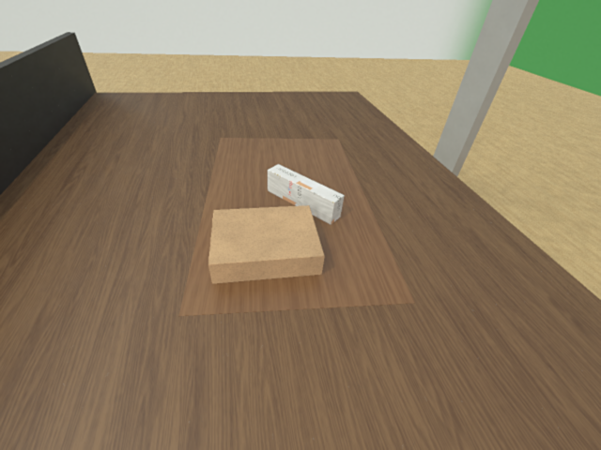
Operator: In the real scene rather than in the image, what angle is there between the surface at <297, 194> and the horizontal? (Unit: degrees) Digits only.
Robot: 90
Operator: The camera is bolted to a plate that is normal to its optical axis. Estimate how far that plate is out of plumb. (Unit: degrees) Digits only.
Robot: 40
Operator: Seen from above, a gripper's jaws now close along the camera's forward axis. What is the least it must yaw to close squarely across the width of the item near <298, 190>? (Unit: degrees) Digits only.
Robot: 39
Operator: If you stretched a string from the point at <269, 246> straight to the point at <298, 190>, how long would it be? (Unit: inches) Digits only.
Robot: 6
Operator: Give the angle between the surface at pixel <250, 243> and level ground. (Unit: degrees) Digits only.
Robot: 0
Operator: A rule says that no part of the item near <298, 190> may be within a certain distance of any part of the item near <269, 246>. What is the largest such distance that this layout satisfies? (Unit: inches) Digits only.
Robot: 1
